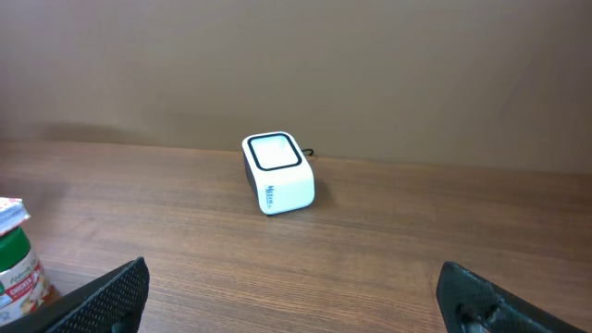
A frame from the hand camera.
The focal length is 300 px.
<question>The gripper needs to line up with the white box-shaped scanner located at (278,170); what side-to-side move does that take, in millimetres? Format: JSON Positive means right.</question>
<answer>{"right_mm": -23}</answer>
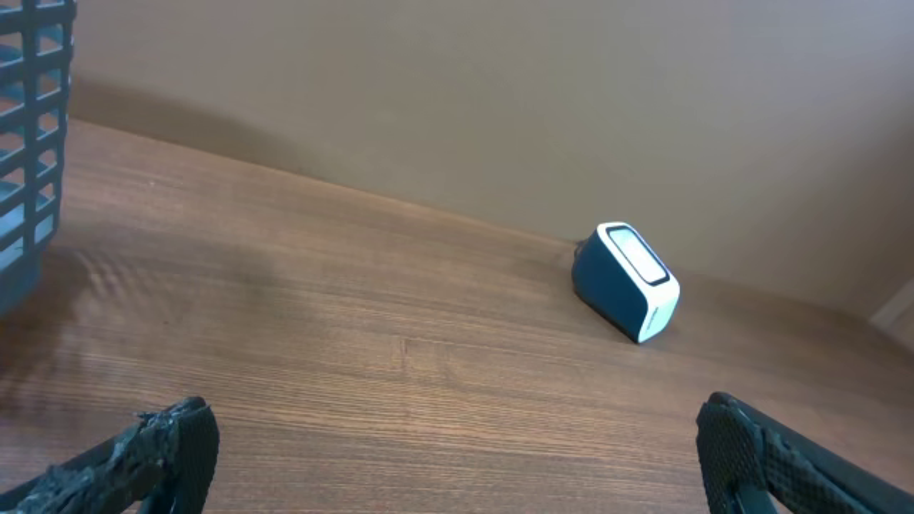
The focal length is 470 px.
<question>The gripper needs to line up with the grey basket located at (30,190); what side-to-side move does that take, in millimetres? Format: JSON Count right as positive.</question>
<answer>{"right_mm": -243}</answer>
